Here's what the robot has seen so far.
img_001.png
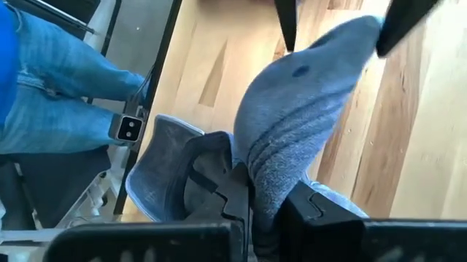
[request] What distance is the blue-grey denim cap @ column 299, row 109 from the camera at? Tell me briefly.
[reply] Roughly 9.4cm from the viewpoint.
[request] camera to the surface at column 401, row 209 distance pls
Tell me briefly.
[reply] About 26.7cm.
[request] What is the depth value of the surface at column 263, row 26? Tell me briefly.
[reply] Estimated at 37.3cm.
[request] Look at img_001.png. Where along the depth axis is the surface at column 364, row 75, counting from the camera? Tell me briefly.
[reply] It's about 30.3cm away.
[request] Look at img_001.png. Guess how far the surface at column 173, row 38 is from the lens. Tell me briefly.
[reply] The camera is 45.1cm from the surface at column 173, row 38.
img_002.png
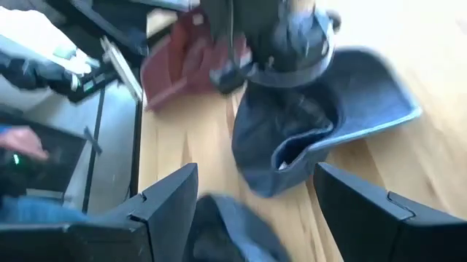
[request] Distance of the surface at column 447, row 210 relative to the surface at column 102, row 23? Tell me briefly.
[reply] About 63.9cm apart.
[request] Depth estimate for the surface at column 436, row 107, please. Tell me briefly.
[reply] Around 27.6cm.
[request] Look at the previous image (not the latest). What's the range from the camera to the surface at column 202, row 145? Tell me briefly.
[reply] Somewhere near 35.0cm.
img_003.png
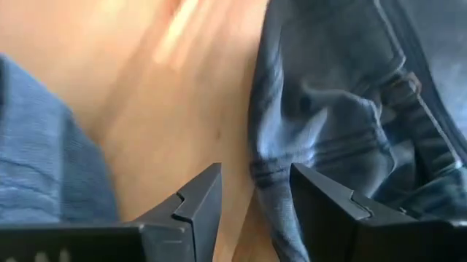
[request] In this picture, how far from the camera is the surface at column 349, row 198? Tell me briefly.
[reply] It's about 7.0cm away.
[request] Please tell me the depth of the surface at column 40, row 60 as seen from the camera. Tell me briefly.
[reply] It's roughly 13.5cm from the lens.
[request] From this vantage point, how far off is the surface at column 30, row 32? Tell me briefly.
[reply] Depth: 13.8cm.
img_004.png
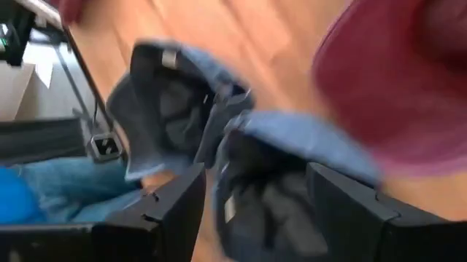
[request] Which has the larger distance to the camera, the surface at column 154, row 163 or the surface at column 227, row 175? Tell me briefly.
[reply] The surface at column 154, row 163 lies farther out.
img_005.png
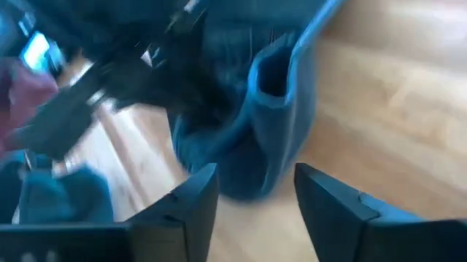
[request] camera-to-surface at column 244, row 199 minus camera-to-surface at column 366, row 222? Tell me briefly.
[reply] Roughly 11.7cm.
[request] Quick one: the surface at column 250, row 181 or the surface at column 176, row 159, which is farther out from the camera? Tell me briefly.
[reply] Farther: the surface at column 176, row 159
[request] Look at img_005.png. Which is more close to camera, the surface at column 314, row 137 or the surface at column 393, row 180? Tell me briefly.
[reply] The surface at column 393, row 180 is closest.
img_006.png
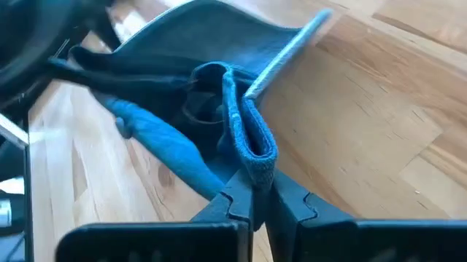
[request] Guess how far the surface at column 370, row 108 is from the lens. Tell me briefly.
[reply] Estimated at 17.3cm.
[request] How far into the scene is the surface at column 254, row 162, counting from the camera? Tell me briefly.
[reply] I'd say 8.1cm.
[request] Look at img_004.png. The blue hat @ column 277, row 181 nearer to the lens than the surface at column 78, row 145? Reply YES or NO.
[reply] YES
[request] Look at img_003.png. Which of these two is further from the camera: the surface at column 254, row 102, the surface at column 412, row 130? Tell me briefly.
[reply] Looks like the surface at column 412, row 130.
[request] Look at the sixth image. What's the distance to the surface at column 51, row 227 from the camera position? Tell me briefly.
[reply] Maybe 34.0cm.
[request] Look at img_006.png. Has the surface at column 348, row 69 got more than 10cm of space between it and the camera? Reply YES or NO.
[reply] YES
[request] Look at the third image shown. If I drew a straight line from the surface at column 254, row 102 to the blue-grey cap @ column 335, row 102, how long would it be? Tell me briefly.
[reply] Straight line: 5.2cm.
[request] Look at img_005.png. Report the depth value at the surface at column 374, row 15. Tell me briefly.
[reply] It's about 18.0cm away.
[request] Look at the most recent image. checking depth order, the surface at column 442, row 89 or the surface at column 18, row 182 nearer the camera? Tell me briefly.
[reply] The surface at column 442, row 89, it seems.
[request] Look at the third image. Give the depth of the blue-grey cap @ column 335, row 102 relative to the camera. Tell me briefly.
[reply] It's roughly 14.5cm from the lens.
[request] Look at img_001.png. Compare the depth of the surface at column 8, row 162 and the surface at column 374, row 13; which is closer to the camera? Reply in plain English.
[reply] The surface at column 374, row 13, by the look of it.
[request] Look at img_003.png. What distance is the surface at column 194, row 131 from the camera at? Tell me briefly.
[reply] Roughly 14.2cm.
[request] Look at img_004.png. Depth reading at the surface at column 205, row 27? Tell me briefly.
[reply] It's roughly 32.5cm from the lens.
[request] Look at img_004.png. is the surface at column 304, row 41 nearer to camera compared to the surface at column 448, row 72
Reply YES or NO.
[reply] NO
